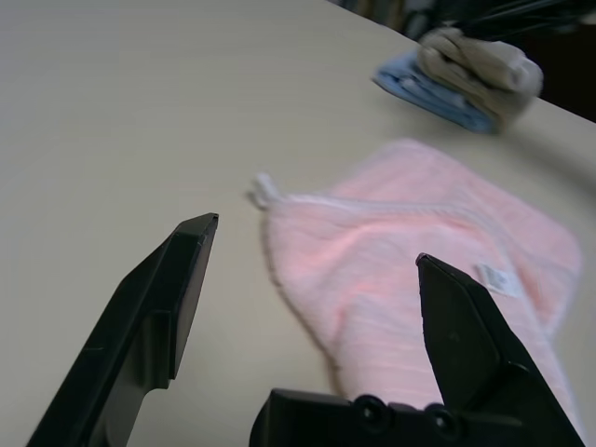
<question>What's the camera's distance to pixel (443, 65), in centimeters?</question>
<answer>46.8</answer>
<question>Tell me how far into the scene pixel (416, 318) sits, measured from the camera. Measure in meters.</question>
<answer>0.248</answer>
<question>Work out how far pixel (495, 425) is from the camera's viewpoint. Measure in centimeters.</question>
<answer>6.1</answer>
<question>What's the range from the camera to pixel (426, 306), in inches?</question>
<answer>4.6</answer>
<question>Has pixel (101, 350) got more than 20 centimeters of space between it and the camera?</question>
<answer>no</answer>
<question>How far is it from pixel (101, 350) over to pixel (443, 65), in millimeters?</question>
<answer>514</answer>
